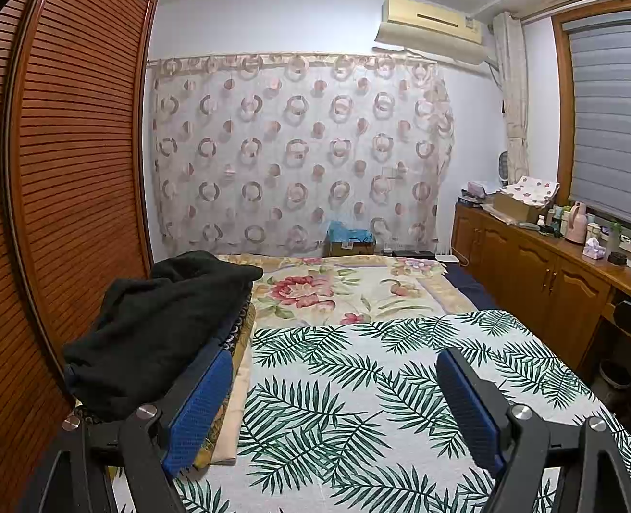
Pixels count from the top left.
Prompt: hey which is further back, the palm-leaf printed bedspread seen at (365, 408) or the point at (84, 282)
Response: The point at (84, 282).

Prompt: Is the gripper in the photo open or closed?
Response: The gripper is open.

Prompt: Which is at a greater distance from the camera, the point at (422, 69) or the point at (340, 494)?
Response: The point at (422, 69).

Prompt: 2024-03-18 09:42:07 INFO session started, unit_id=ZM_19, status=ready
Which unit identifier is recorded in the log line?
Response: ZM_19

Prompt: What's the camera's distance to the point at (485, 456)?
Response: 0.06 m.

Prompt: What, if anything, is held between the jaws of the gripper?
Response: Nothing at all

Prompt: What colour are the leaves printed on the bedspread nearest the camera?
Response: The printed leaves are green.

